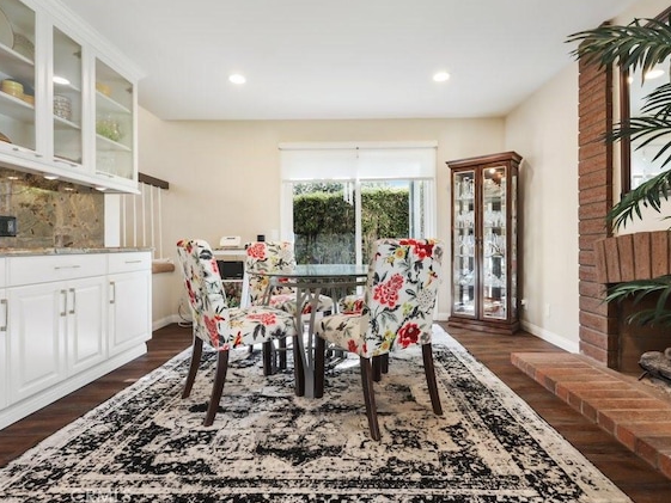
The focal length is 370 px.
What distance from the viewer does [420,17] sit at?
2.43 m

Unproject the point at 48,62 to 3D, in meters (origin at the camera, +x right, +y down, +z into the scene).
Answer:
(-1.78, -1.17, 2.39)

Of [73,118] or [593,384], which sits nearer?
[593,384]

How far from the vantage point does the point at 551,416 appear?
190 centimetres

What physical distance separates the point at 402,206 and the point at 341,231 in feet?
2.62

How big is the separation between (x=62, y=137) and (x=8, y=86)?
42 centimetres

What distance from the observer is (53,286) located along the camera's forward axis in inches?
86.7

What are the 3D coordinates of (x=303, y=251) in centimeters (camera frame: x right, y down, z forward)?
(-39, 0, 459)

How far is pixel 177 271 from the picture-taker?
4496 mm

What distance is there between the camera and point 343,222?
4550 mm

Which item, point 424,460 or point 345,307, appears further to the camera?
point 345,307

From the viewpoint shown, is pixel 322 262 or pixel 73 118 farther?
pixel 322 262

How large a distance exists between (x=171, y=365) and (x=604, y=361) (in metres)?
3.07

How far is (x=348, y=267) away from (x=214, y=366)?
1243 millimetres

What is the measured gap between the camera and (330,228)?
15.0 feet

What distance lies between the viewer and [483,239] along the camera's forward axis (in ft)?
12.7

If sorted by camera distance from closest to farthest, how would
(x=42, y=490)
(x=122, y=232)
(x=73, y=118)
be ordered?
(x=42, y=490), (x=73, y=118), (x=122, y=232)

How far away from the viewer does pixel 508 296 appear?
3.70 meters

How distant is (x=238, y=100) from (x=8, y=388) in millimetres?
3030

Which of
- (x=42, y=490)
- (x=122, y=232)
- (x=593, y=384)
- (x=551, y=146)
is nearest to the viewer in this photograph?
(x=42, y=490)

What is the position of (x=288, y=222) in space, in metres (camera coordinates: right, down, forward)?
(-0.56, -0.35, 4.52)

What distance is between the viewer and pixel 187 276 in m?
2.07

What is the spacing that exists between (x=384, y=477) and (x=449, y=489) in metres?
0.24
